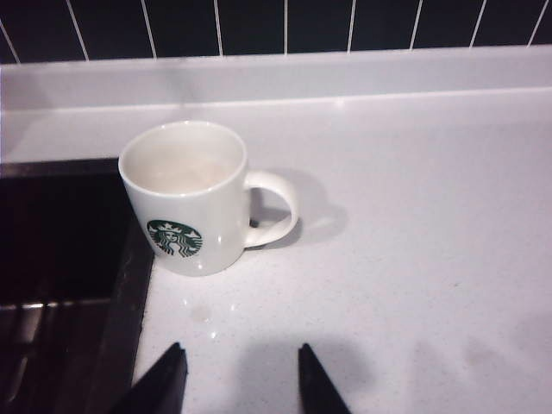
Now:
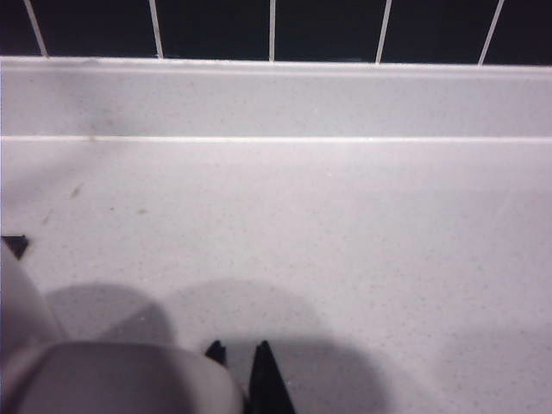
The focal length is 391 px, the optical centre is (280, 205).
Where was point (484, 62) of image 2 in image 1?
[413, 47]
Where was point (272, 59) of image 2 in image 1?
[286, 52]
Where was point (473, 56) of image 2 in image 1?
[406, 43]
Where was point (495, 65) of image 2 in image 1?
[421, 48]
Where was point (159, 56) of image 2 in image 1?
[221, 54]
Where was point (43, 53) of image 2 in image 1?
[154, 56]
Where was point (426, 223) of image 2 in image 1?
[375, 143]
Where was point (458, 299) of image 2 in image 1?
[385, 175]
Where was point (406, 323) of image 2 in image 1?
[358, 185]
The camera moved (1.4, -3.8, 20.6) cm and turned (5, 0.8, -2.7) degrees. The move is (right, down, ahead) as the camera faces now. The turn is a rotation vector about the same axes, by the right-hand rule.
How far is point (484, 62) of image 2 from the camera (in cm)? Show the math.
Match in image 1: (413, 47)
Lens distortion: small
Corrected for the turn = (413, 47) rotated by (-5, -0.8, 2.7) degrees = (409, 92)
Disparity in x = 409 − 484 = -75 px
Pixels from centre = 409 − 280 = 129 px
Depth = (focal length × move right − pixels from centre × move ahead) / disparity = (391 × 1.4 − 129 × 20.6) / (-75) = (547.4 − 2657.4) / (-75) = -2110 / (-75) = 28.1 cm
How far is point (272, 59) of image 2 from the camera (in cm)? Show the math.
Match in image 1: (286, 52)
Lens distortion: small
Corrected for the turn = (286, 52) rotated by (-5, -0.8, 2.7) degrees = (287, 90)
Disparity in y = 90 − 59 = 31 px
Pixels from centre = 90 − 205 = -115 px
Depth = (focal length × move down − pixels from centre × move ahead) / disparity = (391 × (-3.8) − (-115) × 20.6) / 31 = (-1485.8 − (-2369)) / 31 = 883.2 / 31 = 28.5 cm
